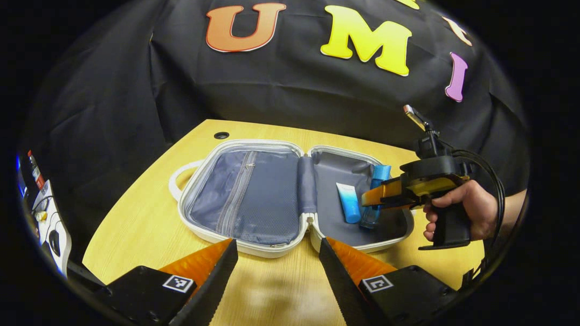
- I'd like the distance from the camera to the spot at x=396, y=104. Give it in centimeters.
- The spot at x=396, y=104 has a depth from the camera of 52.0 centimeters.
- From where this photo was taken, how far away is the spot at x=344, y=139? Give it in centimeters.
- The range from the camera to the spot at x=344, y=139 is 61.5 centimeters.
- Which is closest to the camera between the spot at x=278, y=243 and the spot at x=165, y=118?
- The spot at x=278, y=243 and the spot at x=165, y=118 differ in depth, and the closer of them is the spot at x=278, y=243.
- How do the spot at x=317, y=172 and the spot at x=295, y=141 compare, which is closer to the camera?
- Of the spot at x=317, y=172 and the spot at x=295, y=141, the lower depth value goes to the spot at x=317, y=172.
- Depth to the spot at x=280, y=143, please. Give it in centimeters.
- The distance between the lens and the spot at x=280, y=143 is 39.7 centimeters.
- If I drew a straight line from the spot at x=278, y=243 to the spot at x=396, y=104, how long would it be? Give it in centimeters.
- distance from the spot at x=278, y=243 to the spot at x=396, y=104 is roughly 64.4 centimeters
